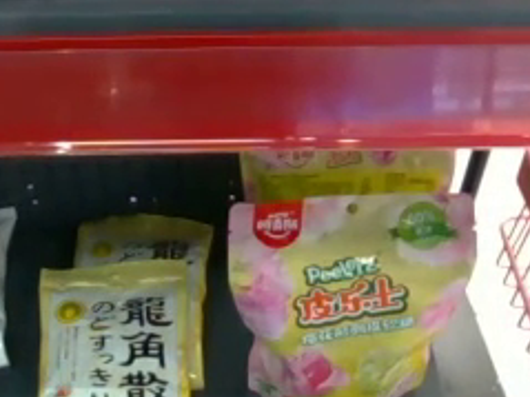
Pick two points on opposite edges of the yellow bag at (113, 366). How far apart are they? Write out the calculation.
True size ~ 12.5 cm
Edges: (41, 369), (185, 364)
Size in the image = sqrt((185 - 41)**2 + (369 - 364)**2) = 144 px
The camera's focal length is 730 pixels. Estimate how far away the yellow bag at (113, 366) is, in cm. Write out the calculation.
Depth = focal length * true size / size in the image = 730 * 12.5 / 144 = 63.4 cm
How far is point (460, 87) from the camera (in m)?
0.254
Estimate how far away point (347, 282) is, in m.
0.530
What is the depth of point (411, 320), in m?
0.552
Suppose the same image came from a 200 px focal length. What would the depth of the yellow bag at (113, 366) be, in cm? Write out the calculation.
Depth = focal length * true size / size in the image = 200 * 12.5 / 144 = 17.4 cm
